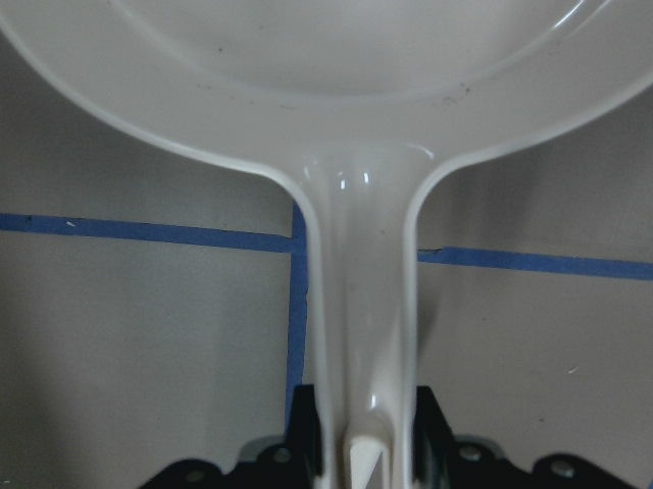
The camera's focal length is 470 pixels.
Work out whether the point at (291, 125) or the point at (170, 235) is the more distant one.
Answer: the point at (170, 235)
distance camera the point at (304, 154)
Answer: about 157 mm
what depth is the point at (525, 339) at
Answer: about 257 mm
Using depth, how far is the point at (45, 213) from the point at (291, 125)?
Answer: about 145 mm
Could you check if the point at (45, 213) is closer to the camera than 600 mm?
Answer: yes
Can you tell how far the point at (418, 310) is from the camera?
Answer: about 251 mm
